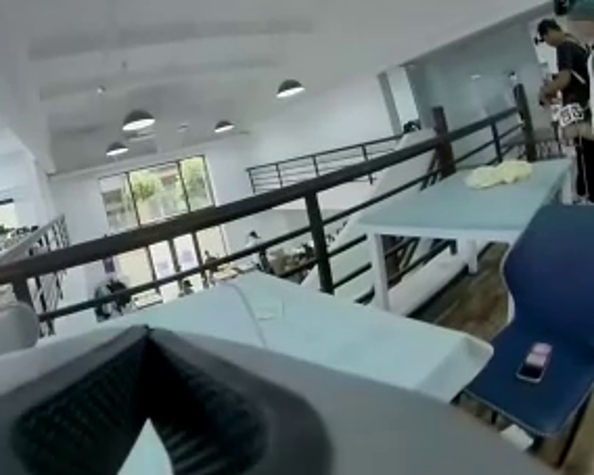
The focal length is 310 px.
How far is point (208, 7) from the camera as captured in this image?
375.2 centimetres

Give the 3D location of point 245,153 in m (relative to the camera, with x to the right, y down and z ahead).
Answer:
(-1.098, -1.900, 7.126)

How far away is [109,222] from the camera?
5.56m

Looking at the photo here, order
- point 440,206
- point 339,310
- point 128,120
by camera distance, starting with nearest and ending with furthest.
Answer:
point 339,310
point 440,206
point 128,120

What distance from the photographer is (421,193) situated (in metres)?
1.99

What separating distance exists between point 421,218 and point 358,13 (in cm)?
515.4

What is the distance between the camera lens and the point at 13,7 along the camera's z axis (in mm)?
1795

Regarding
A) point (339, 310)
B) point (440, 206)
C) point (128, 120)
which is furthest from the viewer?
point (128, 120)

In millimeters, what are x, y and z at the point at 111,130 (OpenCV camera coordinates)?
(-3679, -2176, 5451)

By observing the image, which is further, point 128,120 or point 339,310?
point 128,120

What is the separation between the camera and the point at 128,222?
5.78 meters

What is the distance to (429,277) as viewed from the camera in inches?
92.33

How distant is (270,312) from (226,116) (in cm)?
662.6

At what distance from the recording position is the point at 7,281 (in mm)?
803

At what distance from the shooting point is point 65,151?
494.1 centimetres

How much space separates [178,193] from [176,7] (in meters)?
3.85

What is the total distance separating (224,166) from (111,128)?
8.682 ft

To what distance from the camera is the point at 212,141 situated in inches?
261.52

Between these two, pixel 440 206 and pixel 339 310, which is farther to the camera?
pixel 440 206

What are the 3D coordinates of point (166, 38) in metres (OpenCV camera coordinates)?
(-1.759, -3.007, 3.897)

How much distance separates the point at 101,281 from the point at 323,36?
739.9 centimetres

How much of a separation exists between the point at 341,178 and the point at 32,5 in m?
3.60
